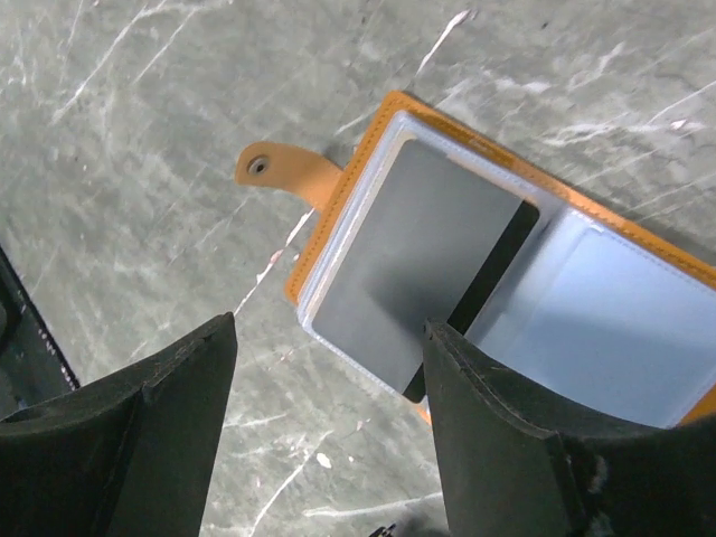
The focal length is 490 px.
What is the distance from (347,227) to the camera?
0.620 feet

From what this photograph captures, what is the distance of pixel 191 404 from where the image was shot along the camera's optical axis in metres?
0.105

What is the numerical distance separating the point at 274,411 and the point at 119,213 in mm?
156

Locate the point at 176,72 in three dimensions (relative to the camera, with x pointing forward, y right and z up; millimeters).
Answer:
(259, -99, 106)

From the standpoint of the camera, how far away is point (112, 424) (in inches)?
2.79

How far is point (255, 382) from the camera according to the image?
248 millimetres

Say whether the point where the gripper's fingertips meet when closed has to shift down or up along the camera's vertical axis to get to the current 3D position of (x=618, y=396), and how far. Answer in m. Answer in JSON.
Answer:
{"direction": "down", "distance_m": 0.022}

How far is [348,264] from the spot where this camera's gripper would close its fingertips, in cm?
4.6

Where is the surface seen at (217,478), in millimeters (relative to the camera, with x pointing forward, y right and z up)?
(267, -78, -116)

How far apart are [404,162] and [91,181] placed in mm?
226

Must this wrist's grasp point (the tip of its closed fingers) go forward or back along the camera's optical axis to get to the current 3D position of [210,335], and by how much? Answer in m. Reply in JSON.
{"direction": "back", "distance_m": 0.027}

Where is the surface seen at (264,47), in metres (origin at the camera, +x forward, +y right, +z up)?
(0.229, -0.045, 0.105)

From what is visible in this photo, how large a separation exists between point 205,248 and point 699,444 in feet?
0.810

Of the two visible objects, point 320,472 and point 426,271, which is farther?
point 320,472

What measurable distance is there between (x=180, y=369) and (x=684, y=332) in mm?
138

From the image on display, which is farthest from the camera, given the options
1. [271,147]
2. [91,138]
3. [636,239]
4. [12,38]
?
[12,38]

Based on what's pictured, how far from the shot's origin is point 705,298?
0.462 feet

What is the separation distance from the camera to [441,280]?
0.176 meters

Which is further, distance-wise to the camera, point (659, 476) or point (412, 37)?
point (412, 37)

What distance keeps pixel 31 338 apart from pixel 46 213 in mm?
95

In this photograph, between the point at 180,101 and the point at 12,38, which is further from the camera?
the point at 12,38

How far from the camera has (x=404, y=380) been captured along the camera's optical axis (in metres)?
0.187

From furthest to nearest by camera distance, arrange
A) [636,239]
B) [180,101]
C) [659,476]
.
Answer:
[180,101], [636,239], [659,476]

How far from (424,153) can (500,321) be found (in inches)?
2.57

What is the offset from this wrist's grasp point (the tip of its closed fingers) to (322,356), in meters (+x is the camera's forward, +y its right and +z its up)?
(0.078, -0.007, -0.023)

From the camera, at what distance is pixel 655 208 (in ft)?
0.519

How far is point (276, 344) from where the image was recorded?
239 millimetres
